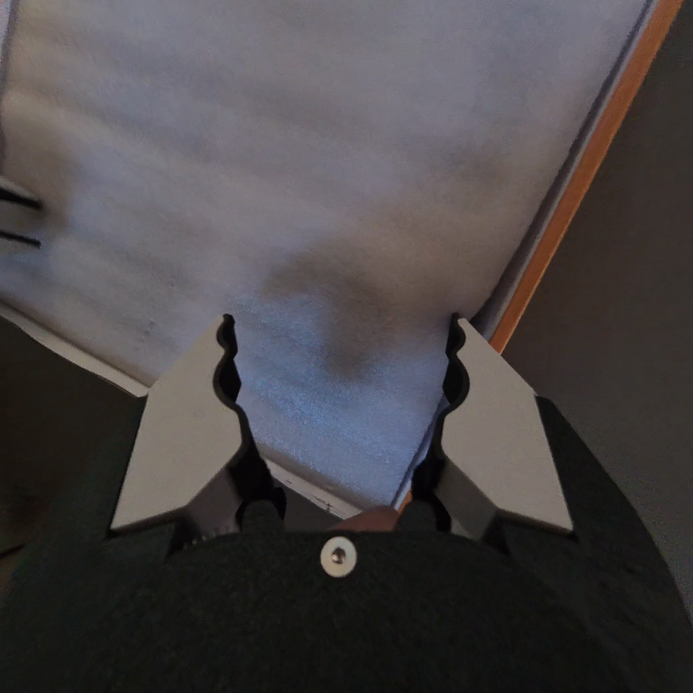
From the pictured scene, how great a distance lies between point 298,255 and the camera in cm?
15.2

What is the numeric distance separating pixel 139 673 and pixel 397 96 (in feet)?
0.605

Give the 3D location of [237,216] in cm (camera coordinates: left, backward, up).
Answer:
(5.7, -15.8, 6.7)

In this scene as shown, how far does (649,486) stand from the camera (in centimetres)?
14.8

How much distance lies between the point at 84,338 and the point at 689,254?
0.321m

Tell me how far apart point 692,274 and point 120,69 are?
11.82 inches

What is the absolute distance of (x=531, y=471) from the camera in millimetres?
67

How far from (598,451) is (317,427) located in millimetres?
140

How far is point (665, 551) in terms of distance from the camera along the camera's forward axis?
150 millimetres

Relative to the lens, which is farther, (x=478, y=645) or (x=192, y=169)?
(x=192, y=169)

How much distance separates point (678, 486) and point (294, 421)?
0.186m

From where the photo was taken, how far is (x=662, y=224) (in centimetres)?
13.7

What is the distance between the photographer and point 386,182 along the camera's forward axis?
0.139 m

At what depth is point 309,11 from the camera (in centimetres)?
13.8

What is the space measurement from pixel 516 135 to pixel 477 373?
10.2 cm

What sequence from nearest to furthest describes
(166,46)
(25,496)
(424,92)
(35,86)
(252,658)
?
(252,658), (424,92), (166,46), (35,86), (25,496)

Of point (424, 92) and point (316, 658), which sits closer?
point (316, 658)

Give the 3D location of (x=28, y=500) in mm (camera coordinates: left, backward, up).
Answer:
(357, -340, -172)

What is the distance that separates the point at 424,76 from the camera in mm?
130

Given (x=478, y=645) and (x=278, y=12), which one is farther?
(x=278, y=12)

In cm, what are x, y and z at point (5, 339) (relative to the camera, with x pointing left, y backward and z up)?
(36.3, -32.2, 0.7)

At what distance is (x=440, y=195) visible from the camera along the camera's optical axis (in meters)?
0.134

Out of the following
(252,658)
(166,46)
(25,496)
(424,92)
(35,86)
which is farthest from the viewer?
(25,496)
